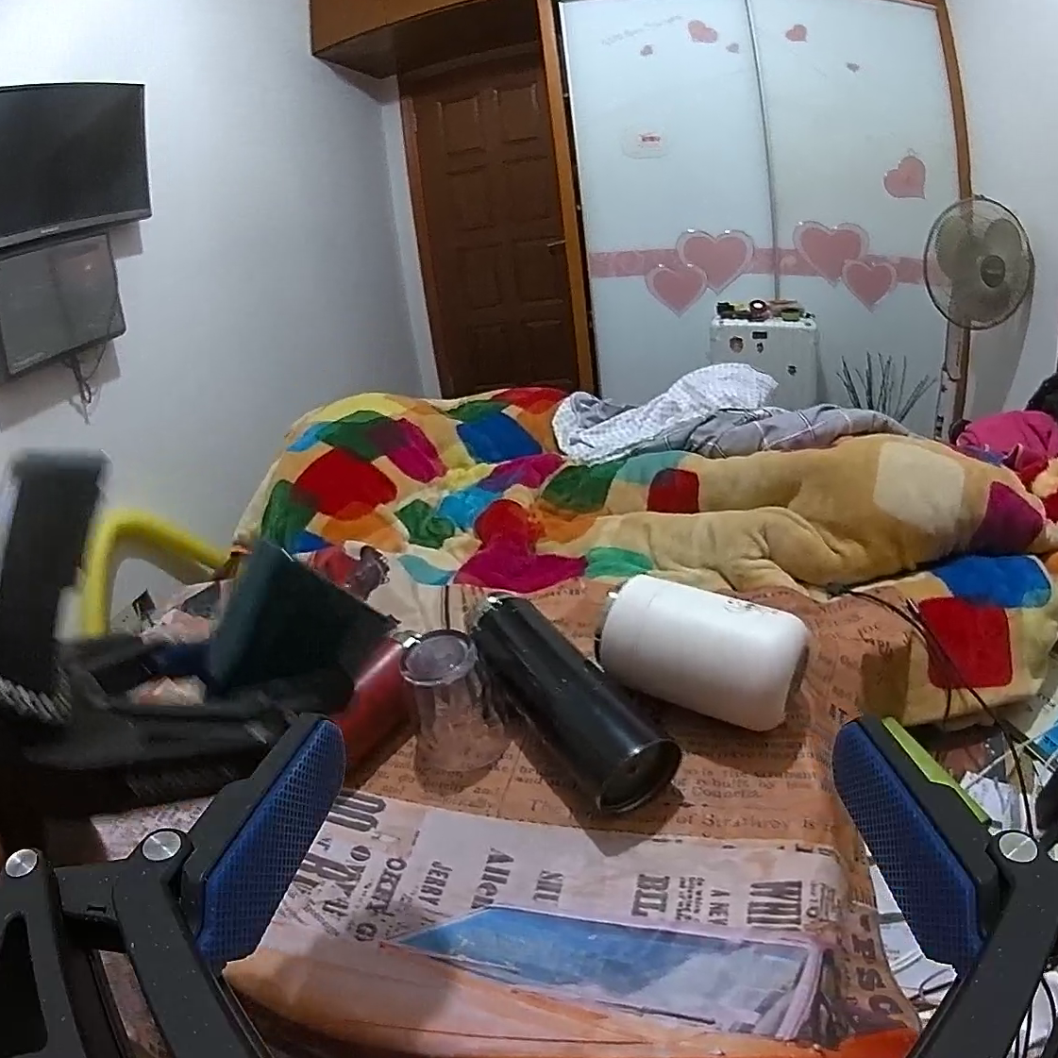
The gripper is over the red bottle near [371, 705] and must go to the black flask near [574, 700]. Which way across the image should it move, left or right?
Right.

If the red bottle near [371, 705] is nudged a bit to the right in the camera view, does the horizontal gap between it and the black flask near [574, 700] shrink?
Yes.

